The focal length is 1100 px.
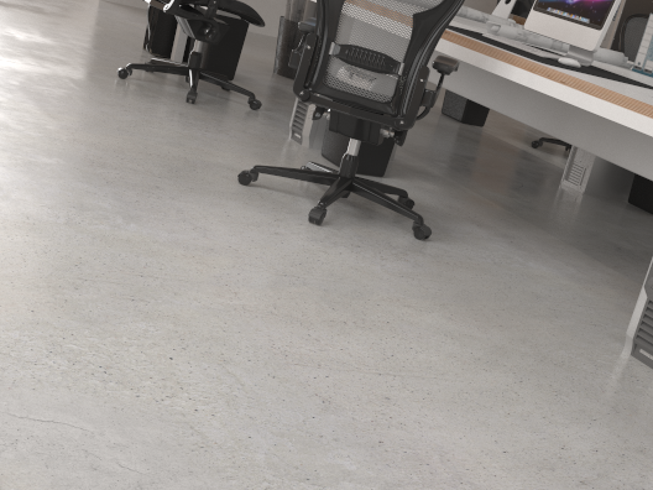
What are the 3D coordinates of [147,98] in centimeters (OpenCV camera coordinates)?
(-90, -74, 564)

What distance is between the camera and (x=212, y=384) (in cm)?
249

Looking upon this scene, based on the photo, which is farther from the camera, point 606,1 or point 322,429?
point 606,1

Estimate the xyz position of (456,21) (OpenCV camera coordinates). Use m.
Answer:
(0.67, -1.13, 5.57)

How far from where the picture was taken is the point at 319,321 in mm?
3077

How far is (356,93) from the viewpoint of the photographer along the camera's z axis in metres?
4.07

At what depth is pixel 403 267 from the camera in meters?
3.82

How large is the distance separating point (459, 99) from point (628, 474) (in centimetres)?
555

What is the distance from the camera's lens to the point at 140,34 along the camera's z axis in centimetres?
793

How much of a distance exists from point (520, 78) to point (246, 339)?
1.84 meters

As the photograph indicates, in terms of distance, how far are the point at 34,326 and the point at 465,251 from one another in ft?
6.86

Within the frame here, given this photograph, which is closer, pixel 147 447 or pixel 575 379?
pixel 147 447

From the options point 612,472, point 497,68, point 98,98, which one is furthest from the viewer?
point 98,98

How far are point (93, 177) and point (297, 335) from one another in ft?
4.39

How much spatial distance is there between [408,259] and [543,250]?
0.93 metres

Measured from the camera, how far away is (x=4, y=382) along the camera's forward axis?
2257 millimetres

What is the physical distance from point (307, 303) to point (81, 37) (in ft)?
14.3

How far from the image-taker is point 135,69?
638cm

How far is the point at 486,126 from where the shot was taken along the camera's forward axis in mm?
8031

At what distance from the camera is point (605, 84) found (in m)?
3.92

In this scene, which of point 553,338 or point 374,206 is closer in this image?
point 553,338

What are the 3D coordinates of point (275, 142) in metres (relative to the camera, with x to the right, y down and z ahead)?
(-0.25, -0.50, 5.38)

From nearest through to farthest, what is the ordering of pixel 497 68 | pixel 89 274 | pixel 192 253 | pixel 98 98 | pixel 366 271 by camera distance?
pixel 89 274, pixel 192 253, pixel 366 271, pixel 497 68, pixel 98 98
